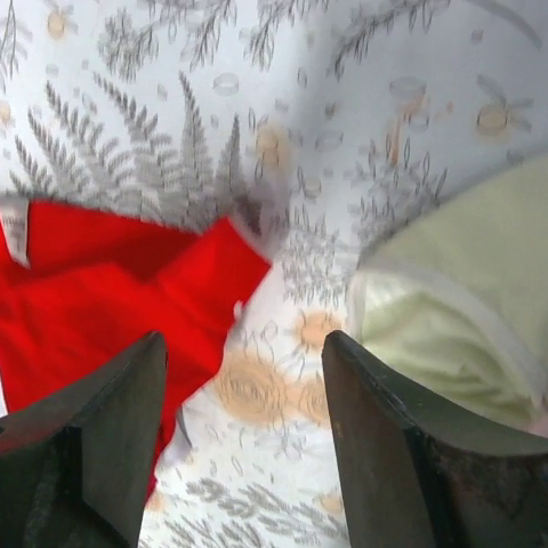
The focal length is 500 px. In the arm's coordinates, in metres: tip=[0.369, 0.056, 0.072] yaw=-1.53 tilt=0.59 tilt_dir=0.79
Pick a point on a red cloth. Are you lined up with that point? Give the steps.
Red cloth: at (126, 276)
Going straight down, the gripper lands at: (313, 258)
Gap right in the image ≈ -0.074 m
Gap up in the image ≈ -0.011 m
Image right, in the arm's axes = (cos(yaw), sin(yaw)) = (cos(-1.53), sin(-1.53)) = (0.041, -0.999)
Image up, in the arm's axes = (-sin(yaw), cos(yaw)) = (0.999, 0.041)
Move = gap right · image right + gap up · image up = -0.074 · (0.041, -0.999) + (-0.011) · (0.999, 0.041) = (-0.014, 0.073) m
New position = tip + move = (0.369, 0.056) + (-0.014, 0.073) = (0.355, 0.129) m
Length of the move = √((-0.014)² + 0.073²) = 0.074 m
Lined up (within 0.02 m)? 0.074 ≥ 0.02, so no
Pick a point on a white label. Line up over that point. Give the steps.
White label: at (11, 206)
Going straight down, the gripper lands at: (313, 258)
Gap right in the image ≈ -0.169 m
Gap up in the image ≈ 0.001 m
Image right, in the arm's axes = (cos(yaw), sin(yaw)) = (cos(-1.53), sin(-1.53)) = (0.041, -0.999)
Image up, in the arm's axes = (-sin(yaw), cos(yaw)) = (0.999, 0.041)
Move = gap right · image right + gap up · image up = -0.169 · (0.041, -0.999) + 0.001 · (0.999, 0.041) = (-0.006, 0.169) m
New position = tip + move = (0.369, 0.056) + (-0.006, 0.169) = (0.363, 0.225) m
Length of the move = √((-0.006)² + 0.169²) = 0.169 m
Lined up before the move (within 0.02 m)? 0.169 ≥ 0.02, so no
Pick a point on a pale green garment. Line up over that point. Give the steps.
Pale green garment: at (539, 301)
Going straight down, the gripper lands at: (313, 258)
Gap right in the image ≈ 0.080 m
Gap up in the image ≈ 0.007 m (measured in the arm's xy plane; from this camera angle, the point appears below the landing spot)
Image right, in the arm's axes = (cos(yaw), sin(yaw)) = (cos(-1.53), sin(-1.53)) = (0.041, -0.999)
Image up, in the arm's axes = (-sin(yaw), cos(yaw)) = (0.999, 0.041)
Move = gap right · image right + gap up · image up = 0.080 · (0.041, -0.999) + 0.007 · (0.999, 0.041) = (0.010, -0.080) m
New position = tip + move = (0.369, 0.056) + (0.010, -0.080) = (0.379, -0.024) m
Length of the move = √(0.010² + (-0.080)²) = 0.081 m
Lined up before the move (within 0.02 m)? 0.081 ≥ 0.02, so no
